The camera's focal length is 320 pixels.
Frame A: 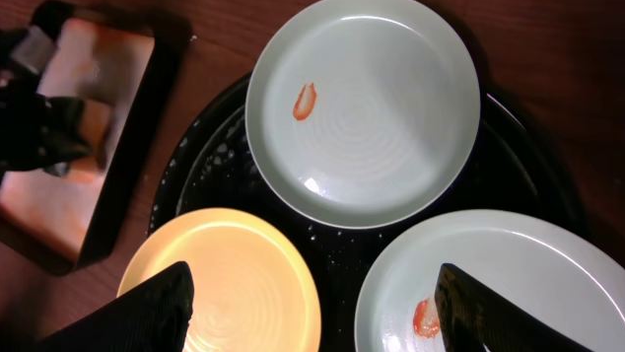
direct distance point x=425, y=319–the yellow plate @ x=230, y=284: 16.8 centimeters.
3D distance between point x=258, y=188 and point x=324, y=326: 13.5 centimeters.
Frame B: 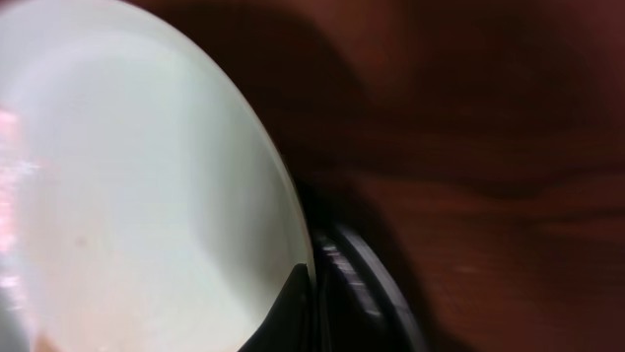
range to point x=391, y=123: 17.2 centimeters.
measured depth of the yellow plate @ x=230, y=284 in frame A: 29.0 centimeters.
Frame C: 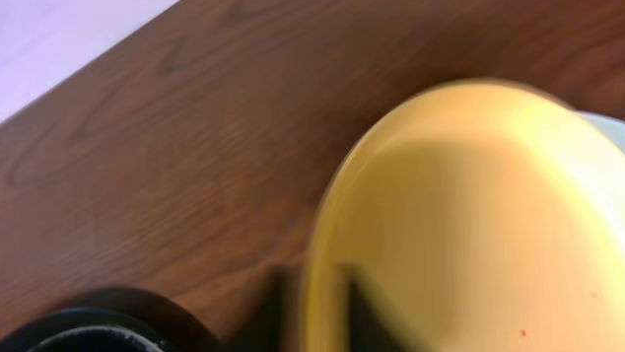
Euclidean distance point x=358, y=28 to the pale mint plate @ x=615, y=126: 19.1 centimeters.
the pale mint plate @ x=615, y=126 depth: 17.6 centimeters.
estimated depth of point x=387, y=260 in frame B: 17.1 centimeters.
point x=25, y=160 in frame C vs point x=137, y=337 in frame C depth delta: 13.5 centimeters.
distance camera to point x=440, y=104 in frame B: 17.3 centimeters.
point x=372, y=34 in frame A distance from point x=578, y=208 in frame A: 19.6 centimeters.
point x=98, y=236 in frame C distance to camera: 30.0 centimeters.
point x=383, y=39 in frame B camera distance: 17.2 centimeters.
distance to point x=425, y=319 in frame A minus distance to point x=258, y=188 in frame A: -5.6 centimeters.
